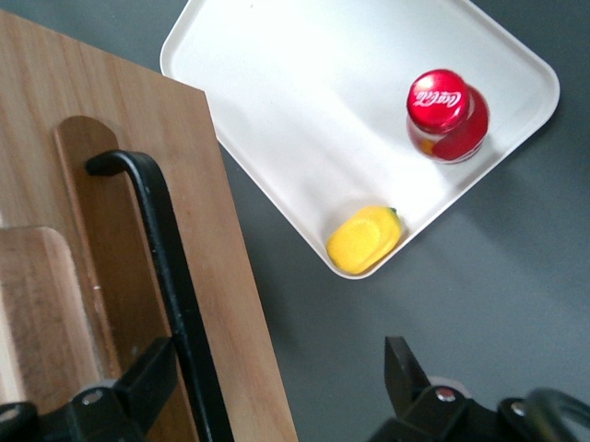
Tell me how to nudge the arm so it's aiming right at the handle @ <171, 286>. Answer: 4.0 centimetres to the left, 3.0 centimetres up
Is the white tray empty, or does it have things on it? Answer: The white tray has things on it, though most of it is clear.
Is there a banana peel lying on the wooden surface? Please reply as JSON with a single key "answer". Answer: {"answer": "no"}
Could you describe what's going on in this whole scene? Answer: A white tray with rounded corners sits on a grey surface, holding a shiny red item with a Coca-Cola style logo and a small yellow object. On the left is a piece of light wood fitted with a curved black handle. Black gripper parts show along the bottom edge.
